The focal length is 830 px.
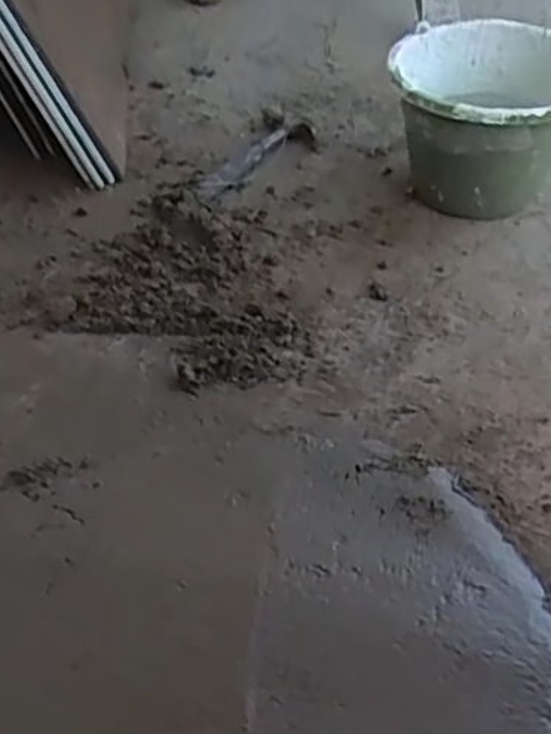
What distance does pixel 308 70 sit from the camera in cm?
134.5

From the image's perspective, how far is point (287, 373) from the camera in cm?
83.6

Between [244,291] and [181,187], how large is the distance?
0.706ft

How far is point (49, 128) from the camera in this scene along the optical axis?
1.093 meters

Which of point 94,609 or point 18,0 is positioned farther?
point 18,0

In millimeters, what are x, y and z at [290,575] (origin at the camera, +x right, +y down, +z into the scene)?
(12, 163, 646)

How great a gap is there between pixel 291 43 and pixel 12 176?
1.784 ft

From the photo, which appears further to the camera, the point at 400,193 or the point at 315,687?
the point at 400,193

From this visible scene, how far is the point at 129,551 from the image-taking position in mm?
676

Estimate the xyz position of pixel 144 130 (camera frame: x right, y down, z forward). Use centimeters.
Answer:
(-18.9, -34.2, 122.7)

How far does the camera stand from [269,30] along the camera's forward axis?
143.7cm

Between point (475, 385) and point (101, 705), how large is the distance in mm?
445

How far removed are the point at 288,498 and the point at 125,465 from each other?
15.9 centimetres

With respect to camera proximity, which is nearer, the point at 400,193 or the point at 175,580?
the point at 175,580

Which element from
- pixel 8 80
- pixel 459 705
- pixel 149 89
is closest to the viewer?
pixel 459 705

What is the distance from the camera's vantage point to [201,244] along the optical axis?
993 millimetres

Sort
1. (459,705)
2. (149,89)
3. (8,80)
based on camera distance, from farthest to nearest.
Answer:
1. (149,89)
2. (8,80)
3. (459,705)

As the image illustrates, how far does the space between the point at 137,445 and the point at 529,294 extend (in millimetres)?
446

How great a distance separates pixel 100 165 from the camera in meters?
1.112

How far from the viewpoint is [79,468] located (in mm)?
767

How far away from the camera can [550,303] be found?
2.899 ft

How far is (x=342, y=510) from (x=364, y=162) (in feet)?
1.844

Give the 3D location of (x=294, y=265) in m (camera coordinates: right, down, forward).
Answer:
(0.022, -0.116, 0.963)
